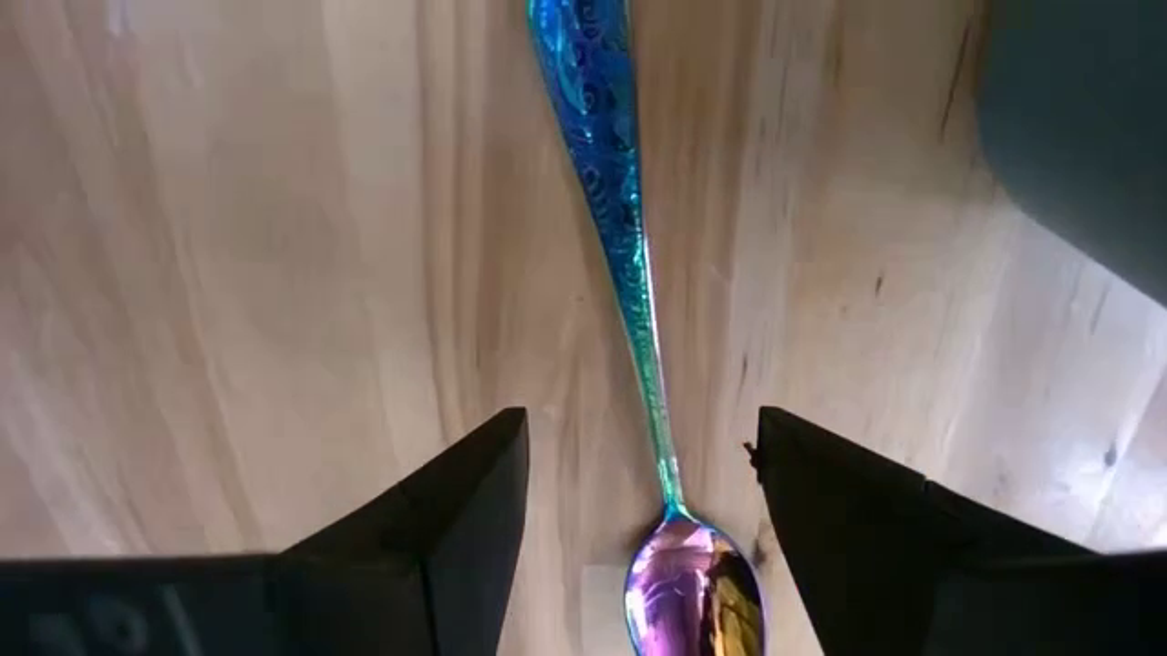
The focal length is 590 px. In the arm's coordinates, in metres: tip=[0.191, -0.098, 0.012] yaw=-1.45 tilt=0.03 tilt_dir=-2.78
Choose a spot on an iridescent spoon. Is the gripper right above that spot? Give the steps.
Iridescent spoon: pixel (629, 294)
Where the gripper would land: (642, 375)
Offset right in the image ≈ -0.003 m
Offset up in the image ≈ 0.018 m
Image right, in the arm's axes = (cos(yaw), sin(yaw)) = (cos(-1.45), sin(-1.45)) = (0.121, -0.993)
Image up, in the arm's axes = (-sin(yaw), cos(yaw)) = (0.993, 0.121)
Move = offset right · image right + offset up · image up = -0.003 · (0.121, -0.993) + 0.018 · (0.993, 0.121) = (0.018, 0.005) m
Target = tip + move = (0.191, -0.098) + (0.018, 0.005) = (0.209, -0.093) m
Distance to move = √(0.018² + 0.005²) = 0.019 m
Lined up (within 0.02 m)? 0.019 < 0.02, so yes
